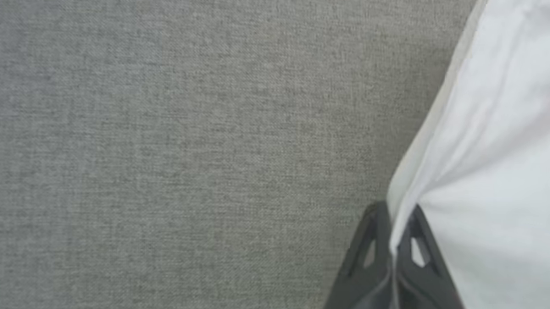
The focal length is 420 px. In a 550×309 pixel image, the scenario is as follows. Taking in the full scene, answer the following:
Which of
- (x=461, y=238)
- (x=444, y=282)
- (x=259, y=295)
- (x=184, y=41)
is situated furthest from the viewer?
(x=184, y=41)

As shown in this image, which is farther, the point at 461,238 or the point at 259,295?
the point at 259,295

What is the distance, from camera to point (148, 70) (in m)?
0.18

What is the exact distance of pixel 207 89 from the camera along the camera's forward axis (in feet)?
0.58

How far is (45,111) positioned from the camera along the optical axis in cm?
17.3

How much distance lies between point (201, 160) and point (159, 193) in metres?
0.02

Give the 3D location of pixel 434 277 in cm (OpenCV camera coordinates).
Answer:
(3.0, 2.3, 7.3)

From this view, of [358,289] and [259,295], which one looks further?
[259,295]

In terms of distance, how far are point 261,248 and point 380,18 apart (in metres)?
0.12

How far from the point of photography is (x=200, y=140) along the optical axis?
0.17m

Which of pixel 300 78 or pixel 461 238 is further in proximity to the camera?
pixel 300 78

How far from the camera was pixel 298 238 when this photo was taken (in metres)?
0.16

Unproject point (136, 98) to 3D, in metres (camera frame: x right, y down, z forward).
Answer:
(-0.051, -0.021, 0.174)

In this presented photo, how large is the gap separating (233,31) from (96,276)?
0.351 ft

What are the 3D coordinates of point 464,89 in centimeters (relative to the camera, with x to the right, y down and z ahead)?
(5.6, -2.0, 11.6)

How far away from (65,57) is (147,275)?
0.287ft

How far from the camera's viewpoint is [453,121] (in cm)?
11.6

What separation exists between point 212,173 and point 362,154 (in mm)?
60

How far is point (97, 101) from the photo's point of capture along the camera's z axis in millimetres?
174

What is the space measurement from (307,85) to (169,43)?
0.06 meters

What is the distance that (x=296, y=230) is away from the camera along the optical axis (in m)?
0.16

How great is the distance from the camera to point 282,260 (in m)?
0.16

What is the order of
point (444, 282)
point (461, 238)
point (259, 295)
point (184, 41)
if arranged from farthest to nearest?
point (184, 41) → point (259, 295) → point (461, 238) → point (444, 282)
